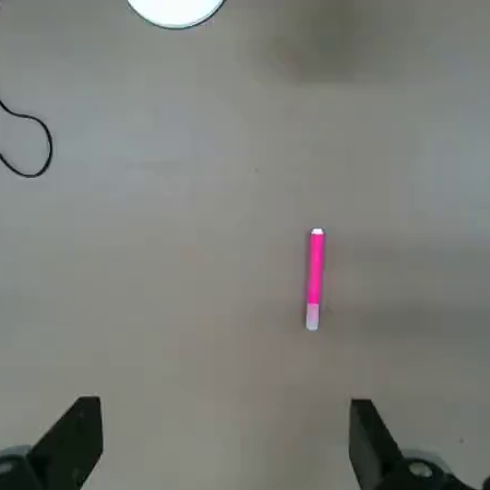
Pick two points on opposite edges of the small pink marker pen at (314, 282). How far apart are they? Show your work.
Actual size ≈ 13.2 cm
Endpoints: (312, 330), (318, 229)
Size in pixels = √((318 − 312)² + (330 − 229)²) = 101 px
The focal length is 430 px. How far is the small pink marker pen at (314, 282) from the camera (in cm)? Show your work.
Distance = focal length × actual size / size in pixels = 430 × 13.2 / 101 = 56.2 cm
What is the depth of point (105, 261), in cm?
56.2
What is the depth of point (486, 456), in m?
0.589
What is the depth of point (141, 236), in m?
0.554
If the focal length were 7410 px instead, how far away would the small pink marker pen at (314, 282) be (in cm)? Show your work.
Distance = focal length × actual size / size in pixels = 7410 × 13.2 / 101 = 968.4 cm
